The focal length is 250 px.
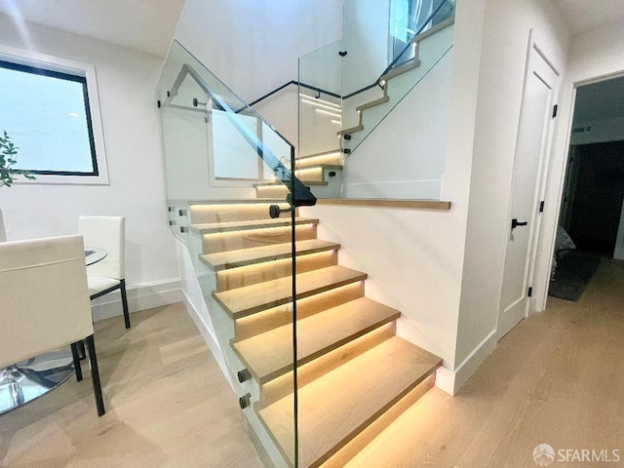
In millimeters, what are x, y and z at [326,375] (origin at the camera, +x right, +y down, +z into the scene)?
(82, 821, 1453)

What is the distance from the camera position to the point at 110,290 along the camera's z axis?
6.92 ft

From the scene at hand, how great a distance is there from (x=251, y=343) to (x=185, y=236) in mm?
1284

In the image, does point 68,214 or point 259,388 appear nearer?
point 259,388

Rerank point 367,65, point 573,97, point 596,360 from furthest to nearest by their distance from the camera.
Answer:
point 367,65 > point 573,97 > point 596,360

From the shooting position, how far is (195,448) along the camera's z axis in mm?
1230

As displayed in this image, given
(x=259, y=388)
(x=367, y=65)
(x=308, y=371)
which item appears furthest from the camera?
(x=367, y=65)

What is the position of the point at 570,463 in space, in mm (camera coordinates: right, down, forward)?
(1145, 1016, 1111)

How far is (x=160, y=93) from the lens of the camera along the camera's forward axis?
2541 millimetres

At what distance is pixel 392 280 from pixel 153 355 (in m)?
1.91

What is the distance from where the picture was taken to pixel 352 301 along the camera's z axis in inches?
75.4

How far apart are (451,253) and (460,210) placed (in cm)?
25

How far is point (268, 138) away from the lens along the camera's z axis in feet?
4.01

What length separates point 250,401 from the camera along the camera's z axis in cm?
125

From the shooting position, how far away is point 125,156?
2.51 m

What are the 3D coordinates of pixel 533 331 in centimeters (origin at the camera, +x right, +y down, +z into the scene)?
(189, 83, 214)

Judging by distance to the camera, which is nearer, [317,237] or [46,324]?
[46,324]

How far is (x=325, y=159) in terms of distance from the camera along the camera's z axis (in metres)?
3.12

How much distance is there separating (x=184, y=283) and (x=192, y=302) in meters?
0.37

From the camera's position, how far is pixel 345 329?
1540mm

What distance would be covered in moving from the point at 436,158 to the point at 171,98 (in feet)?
8.51

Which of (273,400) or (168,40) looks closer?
(273,400)

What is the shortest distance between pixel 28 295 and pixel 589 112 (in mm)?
7078
